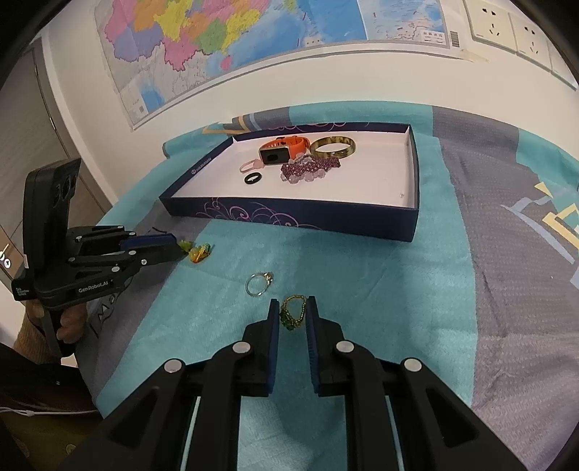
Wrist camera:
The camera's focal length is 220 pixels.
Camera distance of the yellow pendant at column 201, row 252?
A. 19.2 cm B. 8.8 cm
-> A
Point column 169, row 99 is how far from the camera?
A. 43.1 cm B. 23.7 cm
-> A
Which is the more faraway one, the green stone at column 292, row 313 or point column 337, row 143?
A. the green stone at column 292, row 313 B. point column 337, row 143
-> B
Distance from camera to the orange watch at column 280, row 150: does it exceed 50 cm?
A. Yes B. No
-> B
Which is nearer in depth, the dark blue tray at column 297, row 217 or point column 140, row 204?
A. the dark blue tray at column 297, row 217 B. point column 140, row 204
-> A
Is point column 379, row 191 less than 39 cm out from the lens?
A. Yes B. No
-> A
